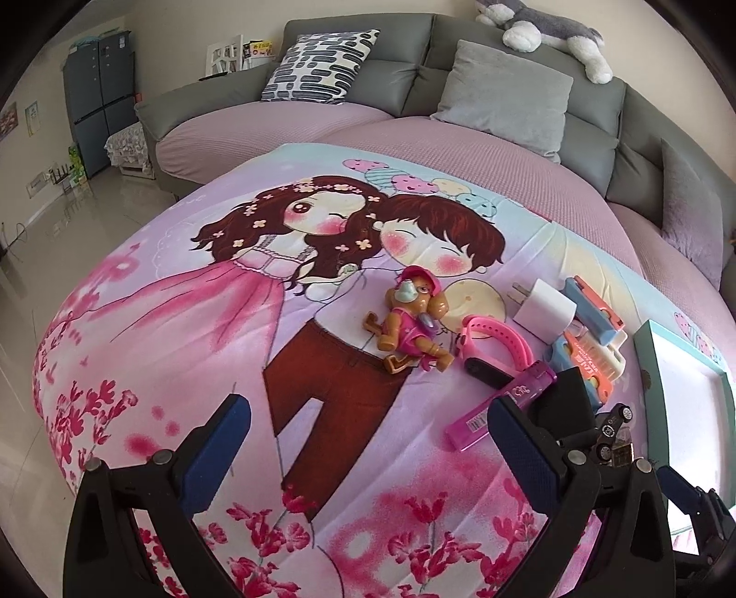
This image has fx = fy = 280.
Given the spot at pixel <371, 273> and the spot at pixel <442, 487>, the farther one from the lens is the spot at pixel <371, 273>.
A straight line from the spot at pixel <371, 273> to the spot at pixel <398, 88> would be 38.4 inches long.
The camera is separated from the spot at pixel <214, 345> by 6.9 inches.
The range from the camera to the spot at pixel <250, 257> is 9.3 inches.
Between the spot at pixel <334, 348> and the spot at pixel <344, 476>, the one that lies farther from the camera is the spot at pixel <334, 348>.
